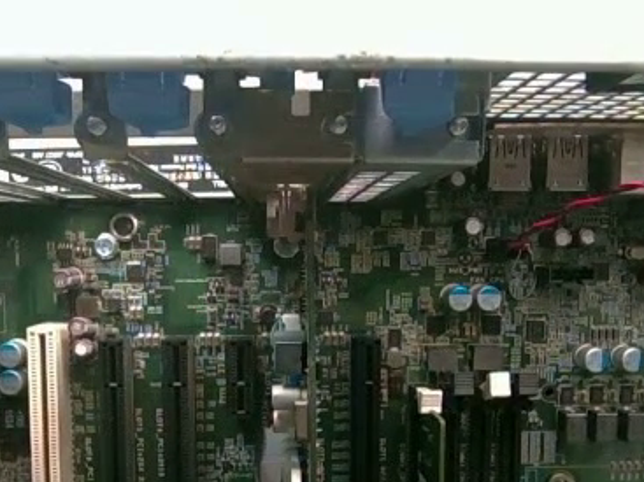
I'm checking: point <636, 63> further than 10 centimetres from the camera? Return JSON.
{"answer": false}

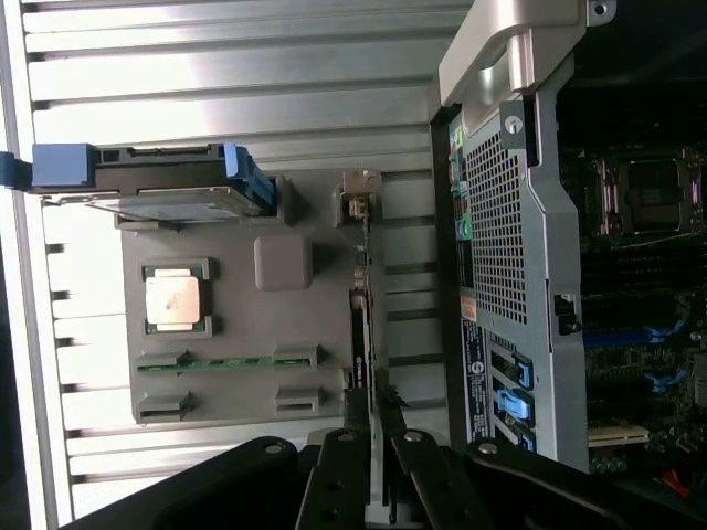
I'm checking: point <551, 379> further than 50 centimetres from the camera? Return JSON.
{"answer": false}

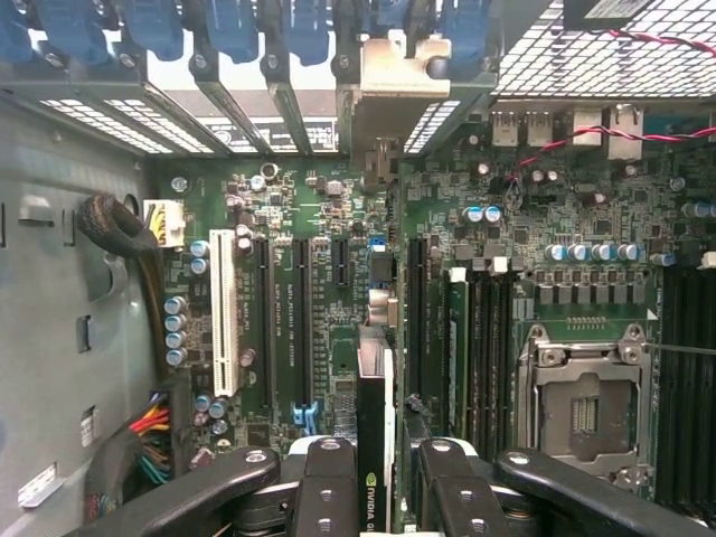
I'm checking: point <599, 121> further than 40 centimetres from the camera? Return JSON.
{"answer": false}

